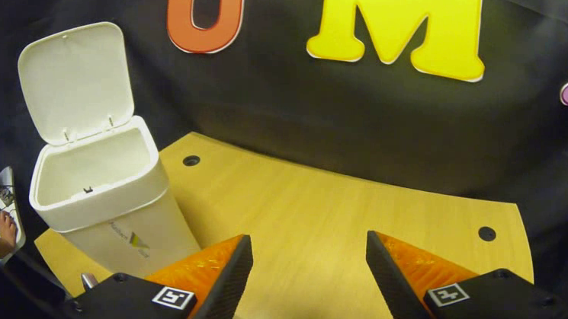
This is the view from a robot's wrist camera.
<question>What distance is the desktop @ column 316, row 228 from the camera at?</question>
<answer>524 millimeters.</answer>
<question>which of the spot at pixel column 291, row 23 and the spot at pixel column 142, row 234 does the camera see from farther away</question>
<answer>The spot at pixel column 291, row 23.</answer>
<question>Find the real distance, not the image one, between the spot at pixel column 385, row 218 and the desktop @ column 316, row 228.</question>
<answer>164 millimeters.</answer>
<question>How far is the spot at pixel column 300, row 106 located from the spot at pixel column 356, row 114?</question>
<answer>135 millimeters.</answer>
